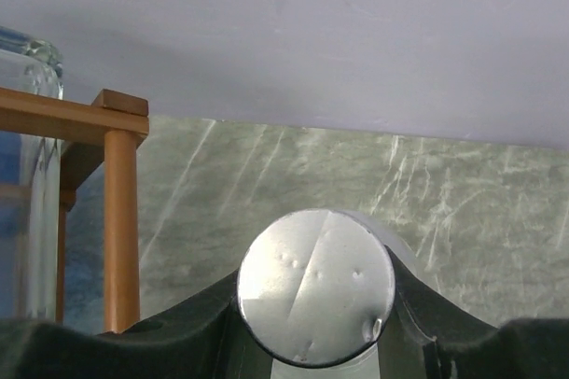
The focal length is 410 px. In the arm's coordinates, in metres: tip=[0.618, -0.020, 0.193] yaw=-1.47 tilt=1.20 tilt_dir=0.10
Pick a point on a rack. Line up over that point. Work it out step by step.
Rack: pixel (120, 220)
Spot straight below the gripper: (339, 297)
Gap right in the image ≈ -0.088 m
Gap up in the image ≈ 0.016 m
Image right, in the arm's axes = (cos(yaw), sin(yaw)) = (cos(-1.47), sin(-1.47)) = (0.101, -0.995)
Image up, in the arm's axes = (-sin(yaw), cos(yaw)) = (0.995, 0.101)
Move = gap right * image right + gap up * image up = -0.088 * (0.101, -0.995) + 0.016 * (0.995, 0.101) = (0.007, 0.089) m
New position = tip + move = (0.618, -0.020) + (0.007, 0.089) = (0.625, 0.069) m
Distance to move = sqrt(0.007^2 + 0.089^2) = 0.089 m
Lined up to begin with (within 0.02 m)? 0.089 >= 0.02, so no
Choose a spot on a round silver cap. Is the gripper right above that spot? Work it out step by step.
Round silver cap: pixel (316, 280)
Spot straight below the gripper: (339, 297)
Gap right in the image ≈ 0.001 m
Gap up in the image ≈ -0.019 m (measured in the arm's xy plane; from this camera angle, the point appears above the landing spot)
Image right, in the arm's axes = (cos(yaw), sin(yaw)) = (cos(-1.47), sin(-1.47)) = (0.101, -0.995)
Image up, in the arm's axes = (-sin(yaw), cos(yaw)) = (0.995, 0.101)
Move = gap right * image right + gap up * image up = 0.001 * (0.101, -0.995) + (-0.019) * (0.995, 0.101) = (-0.019, -0.003) m
New position = tip + move = (0.618, -0.020) + (-0.019, -0.003) = (0.599, -0.023) m
Distance to move = sqrt((-0.019)^2 + (-0.003)^2) = 0.019 m
Lined up (within 0.02 m)? 0.019 < 0.02, so yes
